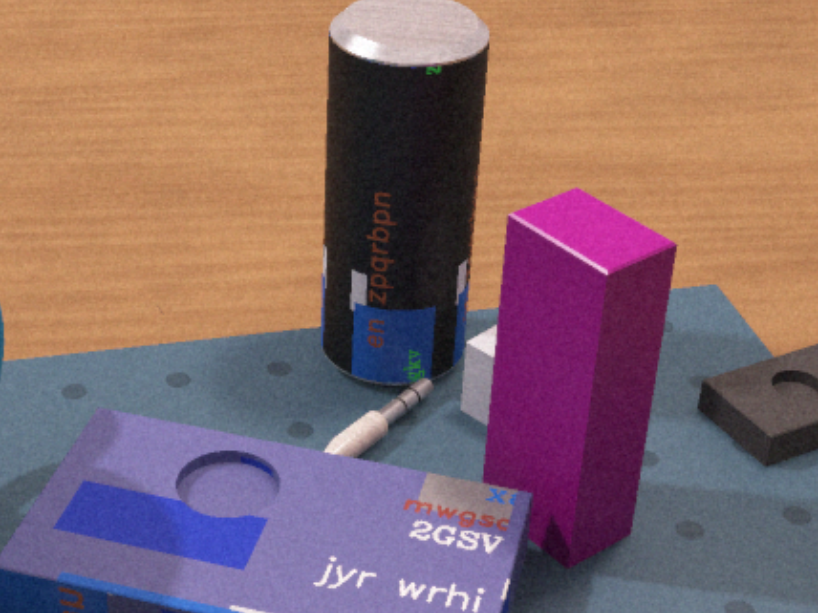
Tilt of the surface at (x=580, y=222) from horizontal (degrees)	0
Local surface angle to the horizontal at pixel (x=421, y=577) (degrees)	0
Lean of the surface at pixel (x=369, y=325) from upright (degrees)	0
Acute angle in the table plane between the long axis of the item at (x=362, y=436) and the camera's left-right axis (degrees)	54
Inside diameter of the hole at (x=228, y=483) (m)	0.032
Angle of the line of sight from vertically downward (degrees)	57
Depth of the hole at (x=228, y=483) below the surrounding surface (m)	0.005
